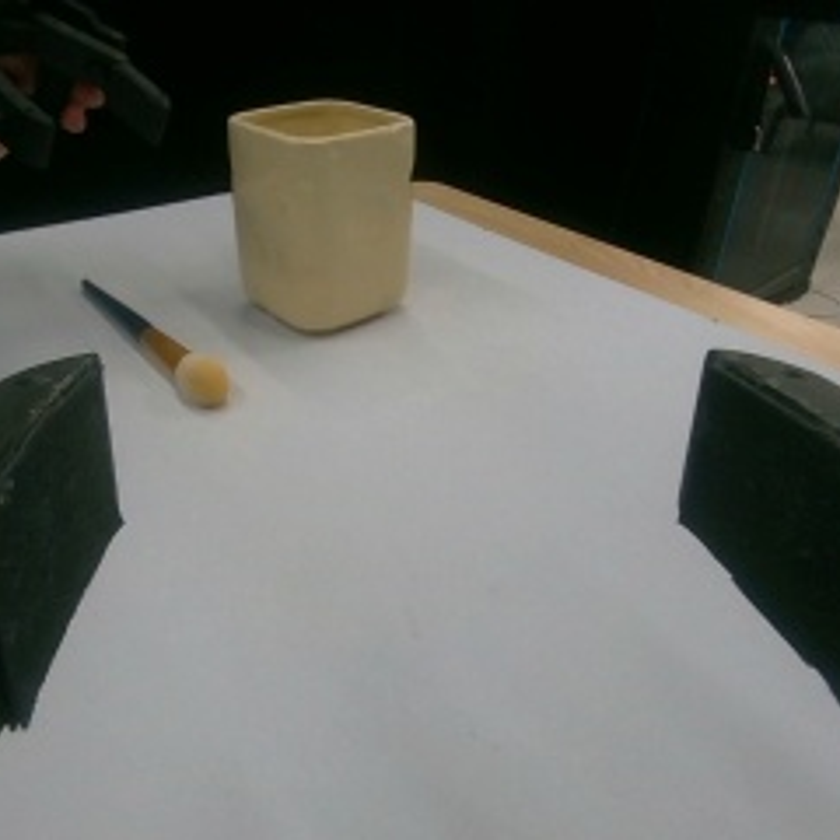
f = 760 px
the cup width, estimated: 9.8 centimeters
